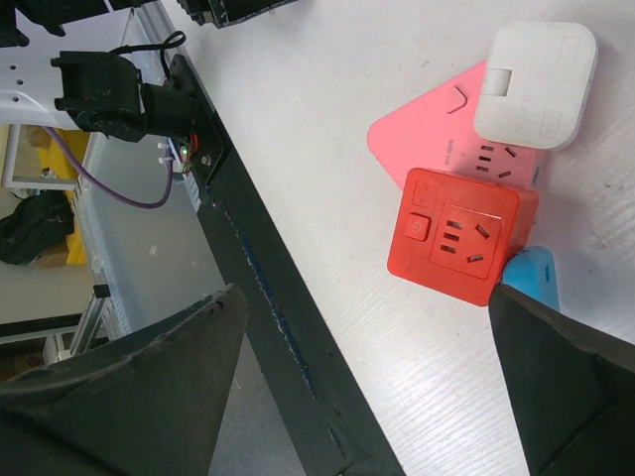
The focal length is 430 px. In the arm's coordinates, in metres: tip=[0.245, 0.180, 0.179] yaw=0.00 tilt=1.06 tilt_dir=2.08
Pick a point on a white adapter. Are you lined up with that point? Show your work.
White adapter: pixel (543, 59)
Spot straight below the gripper: (477, 275)
Error right in the image ≈ 0.017 m
Error up in the image ≈ 0.113 m
Image right, in the arm's axes = (cos(yaw), sin(yaw)) = (cos(0.00), sin(0.00)) = (1.000, 0.000)
Image up, in the arm's axes = (-sin(yaw), cos(yaw)) = (0.000, 1.000)
Move = error right × image right + error up × image up = 0.017 × (1.000, 0.000) + 0.113 × (0.000, 1.000) = (0.017, 0.113) m
New position = tip + move = (0.245, 0.180) + (0.017, 0.113) = (0.262, 0.293) m
Length of the move = √(0.017² + 0.113²) = 0.114 m
Lined up (within 0.02 m)? 0.114 ≥ 0.02, so no
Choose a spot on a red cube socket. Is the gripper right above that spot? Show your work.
Red cube socket: pixel (466, 217)
Spot straight below the gripper: (477, 275)
Error right in the image ≈ -0.005 m
Error up in the image ≈ 0.029 m
Image right, in the arm's axes = (cos(yaw), sin(yaw)) = (cos(0.00), sin(0.00)) = (1.000, 0.000)
Image up, in the arm's axes = (-sin(yaw), cos(yaw)) = (0.000, 1.000)
Move = error right × image right + error up × image up = -0.005 × (1.000, 0.000) + 0.029 × (0.000, 1.000) = (-0.005, 0.029) m
New position = tip + move = (0.245, 0.180) + (-0.005, 0.029) = (0.240, 0.209) m
Length of the move = √((-0.005)² + 0.029²) = 0.029 m
Lined up (within 0.02 m)? 0.029 ≥ 0.02, so no
